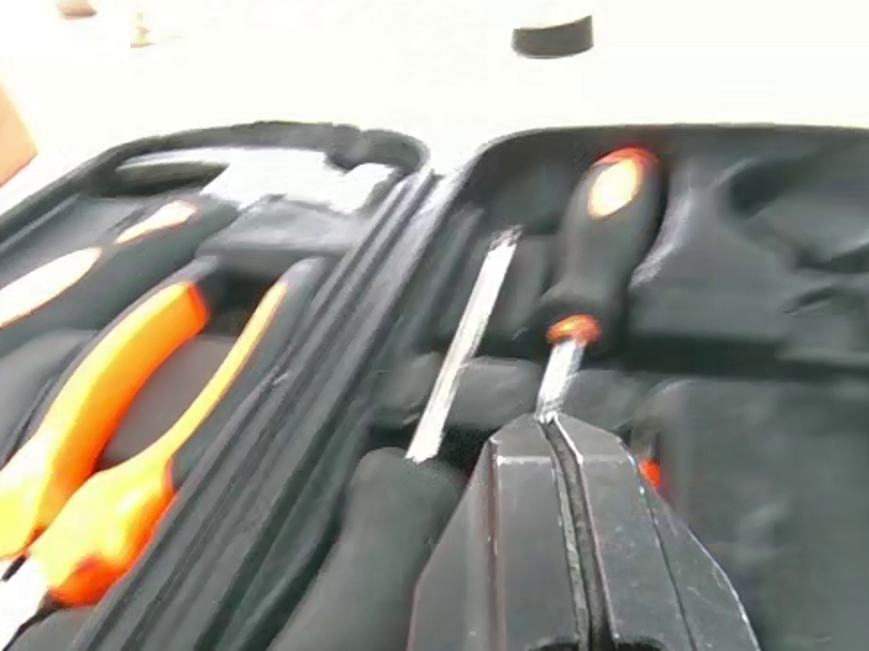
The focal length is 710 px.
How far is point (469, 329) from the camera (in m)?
0.169
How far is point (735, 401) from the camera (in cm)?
15.1
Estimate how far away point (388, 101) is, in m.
0.317
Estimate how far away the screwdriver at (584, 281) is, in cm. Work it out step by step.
Actual size ≈ 1.9 cm
Edge pixels: (554, 270), (623, 296)
Size in pixels = √((623 - 554)² + (296 - 270)²) = 74 px
Depth = focal length × actual size / size in pixels = 710 × 1.9 / 74 = 18.2 cm
